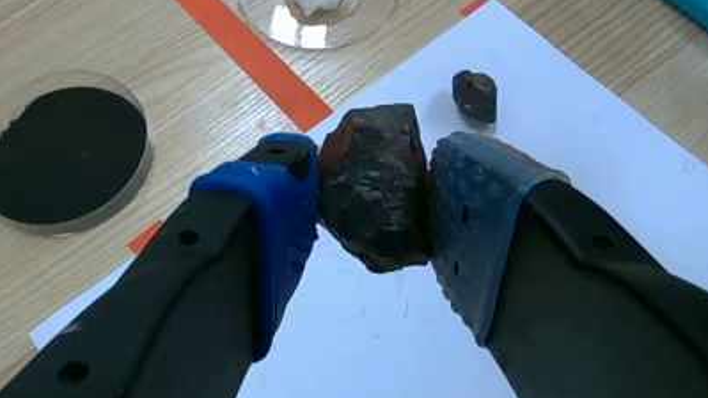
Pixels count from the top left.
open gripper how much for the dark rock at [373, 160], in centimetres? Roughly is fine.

2 centimetres

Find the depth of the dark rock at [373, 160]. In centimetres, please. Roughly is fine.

14 centimetres

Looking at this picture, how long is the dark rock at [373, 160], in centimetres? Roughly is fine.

3 centimetres

